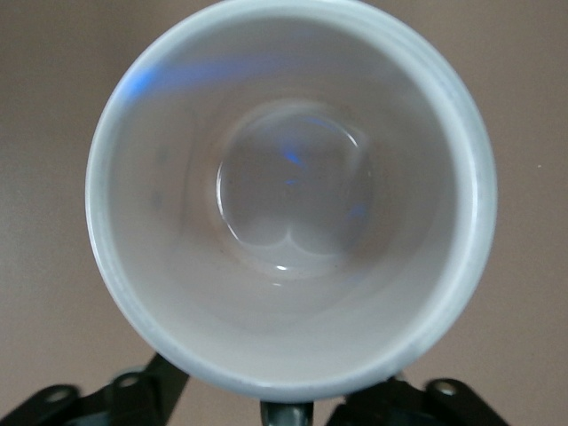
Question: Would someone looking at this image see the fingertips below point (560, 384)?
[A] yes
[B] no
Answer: B

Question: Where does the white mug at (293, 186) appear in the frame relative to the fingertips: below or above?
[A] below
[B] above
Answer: B

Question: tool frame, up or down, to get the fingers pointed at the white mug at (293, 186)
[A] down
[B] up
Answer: B

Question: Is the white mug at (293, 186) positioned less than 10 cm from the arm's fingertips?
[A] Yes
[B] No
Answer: A

